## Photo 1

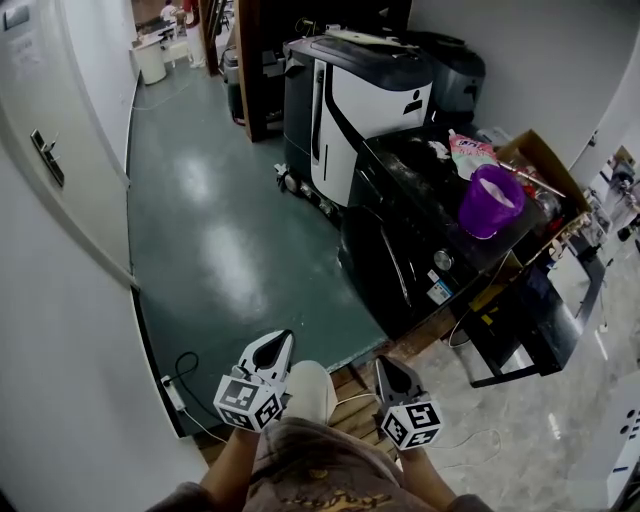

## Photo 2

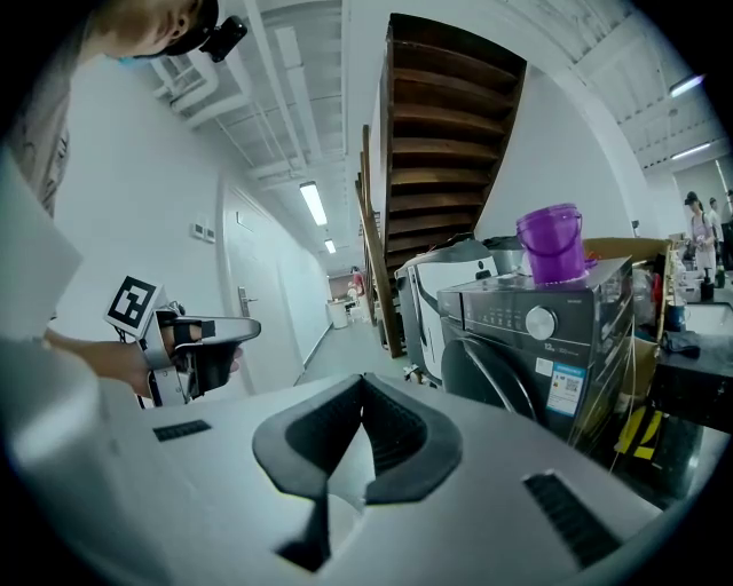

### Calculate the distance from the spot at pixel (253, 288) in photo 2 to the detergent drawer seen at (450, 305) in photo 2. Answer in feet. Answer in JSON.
{"result_ft": 5.2}

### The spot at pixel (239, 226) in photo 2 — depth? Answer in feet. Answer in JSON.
{"result_ft": 4.3}

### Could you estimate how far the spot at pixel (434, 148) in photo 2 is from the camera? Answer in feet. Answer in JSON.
{"result_ft": 3.7}

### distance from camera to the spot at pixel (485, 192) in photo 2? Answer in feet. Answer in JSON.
{"result_ft": 5.0}

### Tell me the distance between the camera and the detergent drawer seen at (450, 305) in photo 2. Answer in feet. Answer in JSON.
{"result_ft": 2.0}

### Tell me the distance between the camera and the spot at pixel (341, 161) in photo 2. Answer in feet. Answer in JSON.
{"result_ft": 6.2}

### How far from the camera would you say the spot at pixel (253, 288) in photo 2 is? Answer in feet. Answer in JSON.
{"result_ft": 4.7}

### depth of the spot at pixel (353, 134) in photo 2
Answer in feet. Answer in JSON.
{"result_ft": 4.2}

